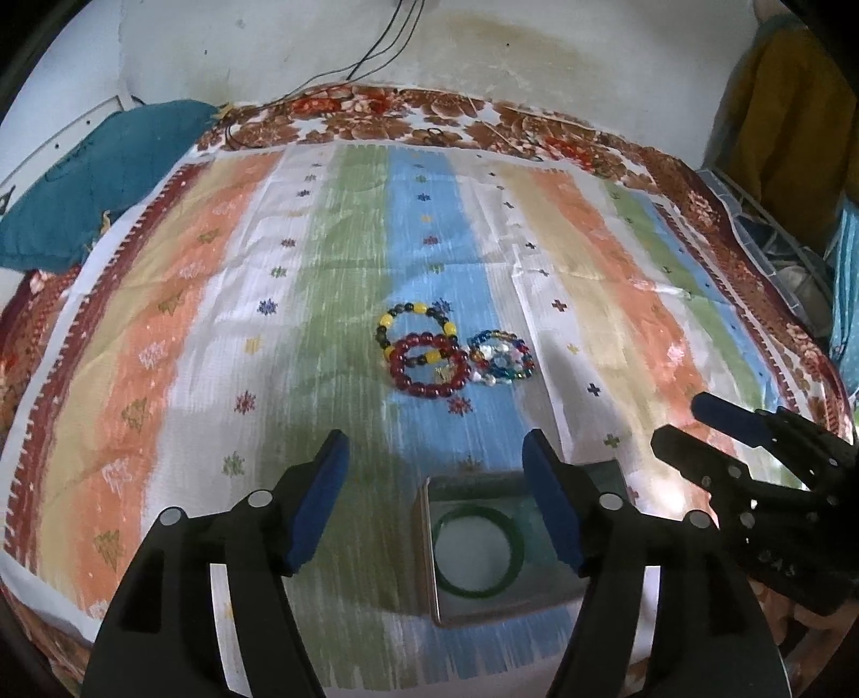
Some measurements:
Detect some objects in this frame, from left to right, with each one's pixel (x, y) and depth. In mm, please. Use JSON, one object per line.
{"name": "striped cloth", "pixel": [209, 349], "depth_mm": 269}
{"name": "colorful bead bracelet", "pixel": [449, 329], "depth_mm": 331}
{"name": "red bead bracelet", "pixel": [457, 357], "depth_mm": 313}
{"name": "colorful bead bracelet", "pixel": [497, 355], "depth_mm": 321}
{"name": "green bangle", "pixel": [515, 539], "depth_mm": 219}
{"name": "rectangular metal tray", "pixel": [544, 582], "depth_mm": 198}

